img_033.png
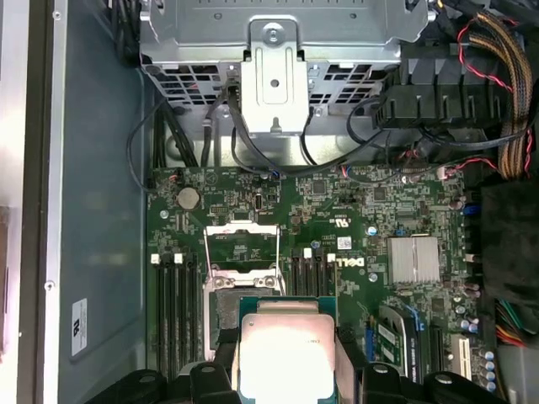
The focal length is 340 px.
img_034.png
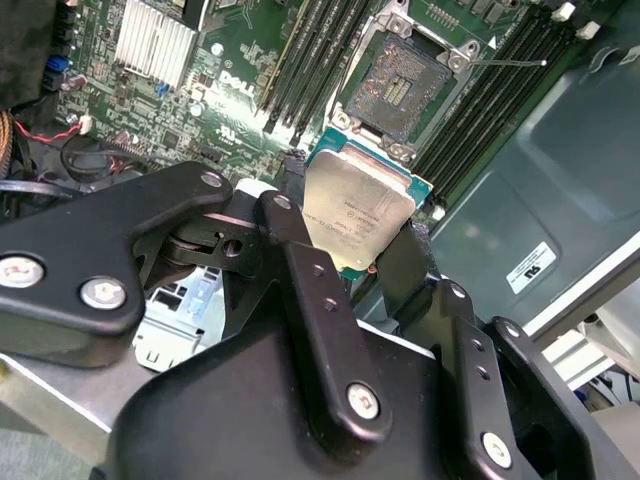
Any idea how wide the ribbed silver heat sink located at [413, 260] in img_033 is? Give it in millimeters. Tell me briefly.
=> I'd estimate 47 millimetres.
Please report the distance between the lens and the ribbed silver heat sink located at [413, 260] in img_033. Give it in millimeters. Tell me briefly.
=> It's 305 millimetres away.
